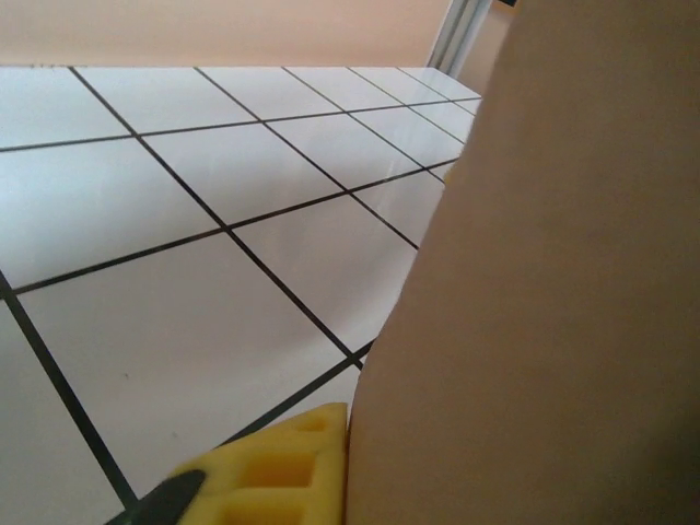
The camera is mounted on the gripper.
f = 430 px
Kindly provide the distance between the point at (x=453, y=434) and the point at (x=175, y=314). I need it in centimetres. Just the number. 15.5
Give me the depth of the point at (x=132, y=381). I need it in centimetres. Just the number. 15.7
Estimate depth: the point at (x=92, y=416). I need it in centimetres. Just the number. 14.4
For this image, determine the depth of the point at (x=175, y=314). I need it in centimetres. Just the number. 18.4
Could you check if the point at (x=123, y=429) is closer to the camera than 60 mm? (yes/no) no
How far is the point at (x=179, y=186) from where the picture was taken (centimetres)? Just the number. 25.0
